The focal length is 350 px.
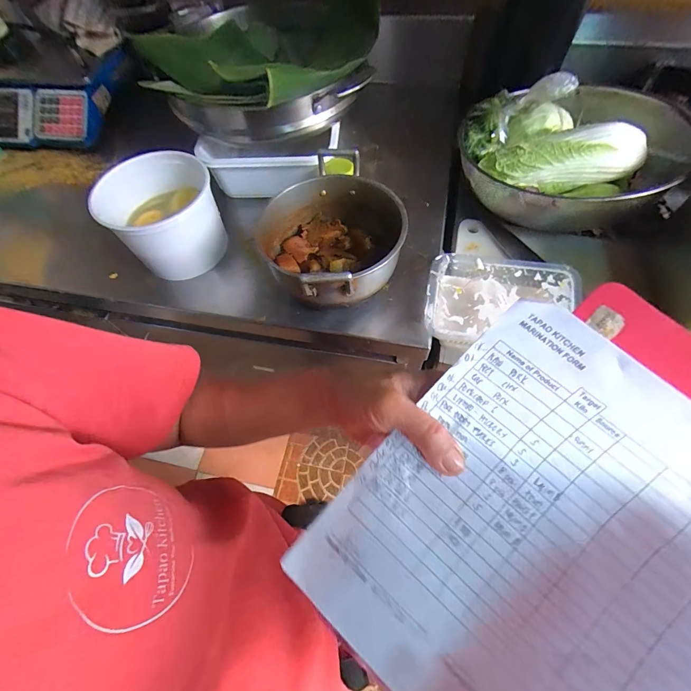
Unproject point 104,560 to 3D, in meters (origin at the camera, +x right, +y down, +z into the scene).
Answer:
(-0.108, 0.096, 0.157)

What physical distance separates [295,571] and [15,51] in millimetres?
1063

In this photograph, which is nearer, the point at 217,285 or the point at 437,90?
the point at 217,285

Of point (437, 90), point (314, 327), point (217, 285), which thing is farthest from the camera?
point (437, 90)

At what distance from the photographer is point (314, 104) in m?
0.514

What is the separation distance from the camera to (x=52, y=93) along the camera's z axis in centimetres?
67.5

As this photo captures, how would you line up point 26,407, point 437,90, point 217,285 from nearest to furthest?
1. point 26,407
2. point 217,285
3. point 437,90

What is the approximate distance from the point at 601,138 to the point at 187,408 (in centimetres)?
64.4

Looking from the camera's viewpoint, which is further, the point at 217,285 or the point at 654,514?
the point at 217,285

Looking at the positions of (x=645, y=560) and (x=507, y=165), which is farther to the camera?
(x=507, y=165)

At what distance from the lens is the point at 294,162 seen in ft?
1.806

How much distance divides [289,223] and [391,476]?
17.64 inches

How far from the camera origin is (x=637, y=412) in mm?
182

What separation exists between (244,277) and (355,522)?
44.8 centimetres

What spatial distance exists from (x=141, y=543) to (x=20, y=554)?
0.153 feet

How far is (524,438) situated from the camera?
202 millimetres

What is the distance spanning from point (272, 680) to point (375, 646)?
0.322 ft

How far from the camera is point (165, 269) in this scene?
20.69 inches

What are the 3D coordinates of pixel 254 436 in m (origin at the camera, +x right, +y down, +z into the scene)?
(-0.082, 0.082, 0.315)

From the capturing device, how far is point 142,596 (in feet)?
0.529

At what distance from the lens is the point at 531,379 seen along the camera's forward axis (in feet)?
0.636

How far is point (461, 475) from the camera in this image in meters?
0.206

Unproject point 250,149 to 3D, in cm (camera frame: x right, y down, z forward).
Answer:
(-15.5, -32.1, 57.4)
